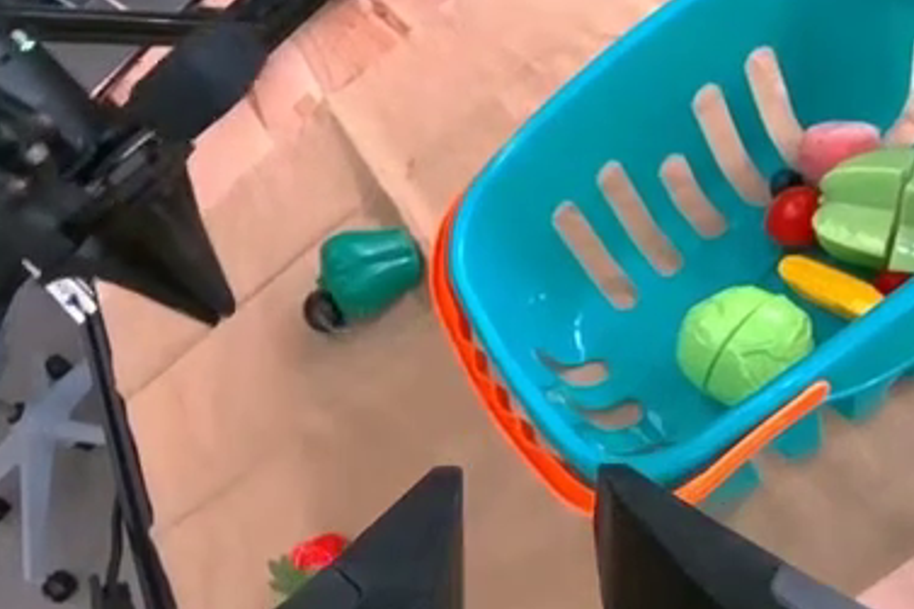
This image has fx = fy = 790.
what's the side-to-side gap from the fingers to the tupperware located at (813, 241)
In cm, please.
13.9 centimetres right
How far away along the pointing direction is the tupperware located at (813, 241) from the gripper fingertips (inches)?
9.5 inches
